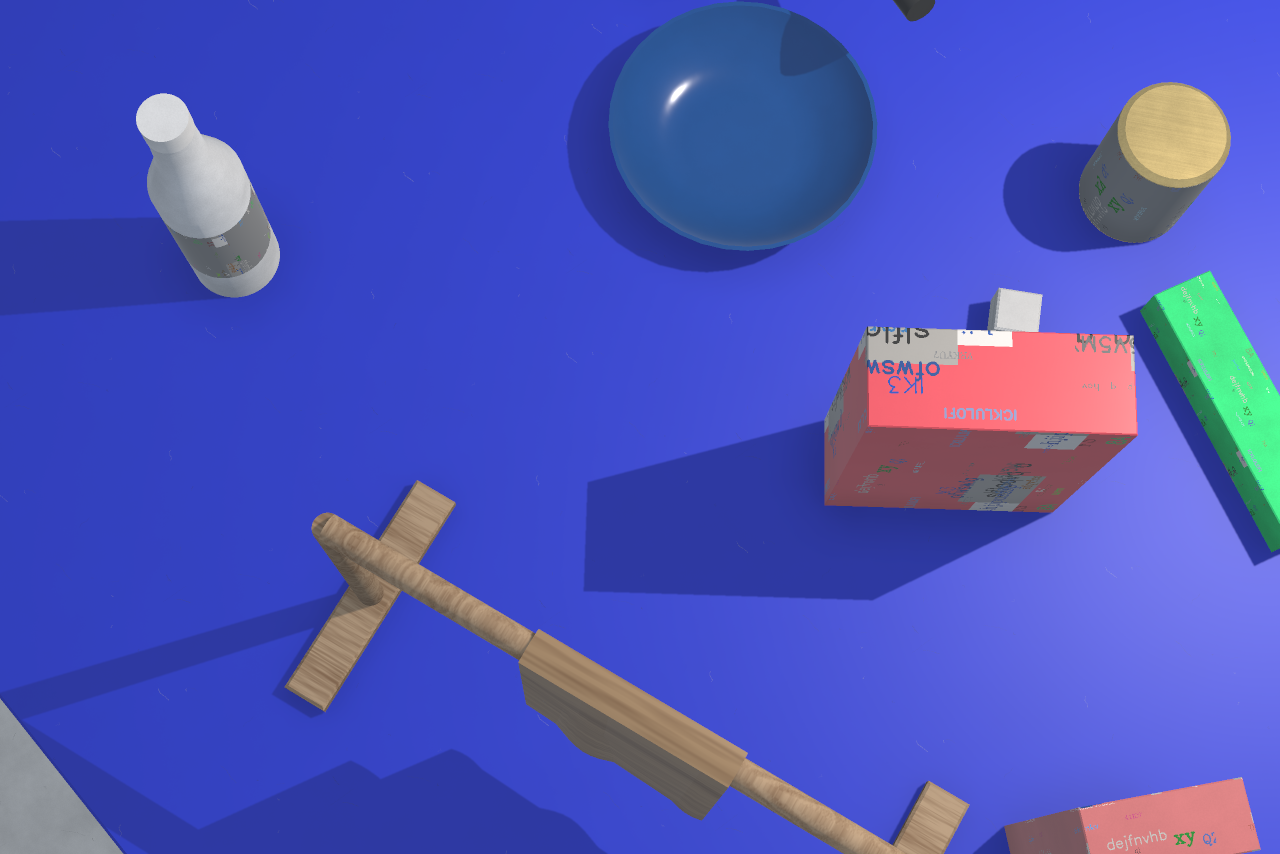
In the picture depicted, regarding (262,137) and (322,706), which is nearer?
(322,706)

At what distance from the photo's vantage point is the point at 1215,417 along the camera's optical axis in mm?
1263

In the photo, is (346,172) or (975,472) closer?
(975,472)

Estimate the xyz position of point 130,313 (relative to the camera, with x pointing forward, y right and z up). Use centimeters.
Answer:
(129.1, -34.8, 7.8)

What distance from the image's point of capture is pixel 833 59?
4.337 ft

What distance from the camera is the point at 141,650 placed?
1.23m

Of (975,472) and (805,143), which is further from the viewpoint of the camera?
(805,143)

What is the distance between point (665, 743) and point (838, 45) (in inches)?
21.69

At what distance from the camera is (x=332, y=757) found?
1218 millimetres

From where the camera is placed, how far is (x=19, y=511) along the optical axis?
125.4cm

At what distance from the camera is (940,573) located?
1258 millimetres

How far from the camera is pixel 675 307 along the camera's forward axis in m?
1.30

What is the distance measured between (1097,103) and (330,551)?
0.65m

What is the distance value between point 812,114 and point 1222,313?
31.3 cm

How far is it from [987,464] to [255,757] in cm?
50.2

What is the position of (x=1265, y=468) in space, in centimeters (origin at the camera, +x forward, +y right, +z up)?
(124.5, 41.2, -2.7)

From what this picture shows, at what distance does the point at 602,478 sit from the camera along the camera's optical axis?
1270 mm
